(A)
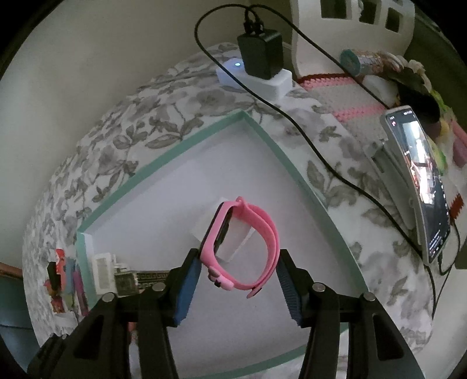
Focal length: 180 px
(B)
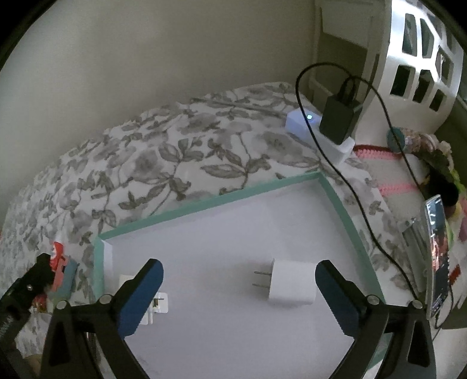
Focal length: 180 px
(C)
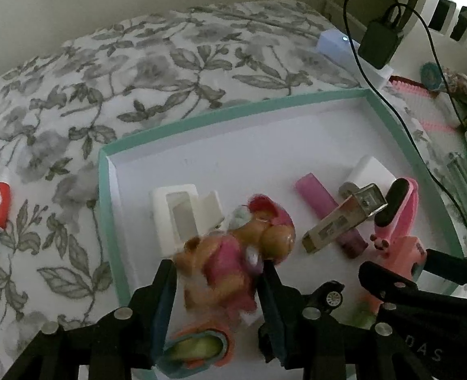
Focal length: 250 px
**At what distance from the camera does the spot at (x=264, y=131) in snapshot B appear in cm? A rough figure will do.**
29 cm

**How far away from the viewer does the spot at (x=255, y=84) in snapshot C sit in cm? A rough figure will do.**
27 cm

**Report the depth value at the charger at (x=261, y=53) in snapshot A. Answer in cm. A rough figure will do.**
15 cm

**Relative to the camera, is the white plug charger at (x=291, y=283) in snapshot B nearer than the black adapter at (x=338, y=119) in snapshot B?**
Yes

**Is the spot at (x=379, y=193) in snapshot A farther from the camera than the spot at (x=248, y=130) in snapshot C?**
No

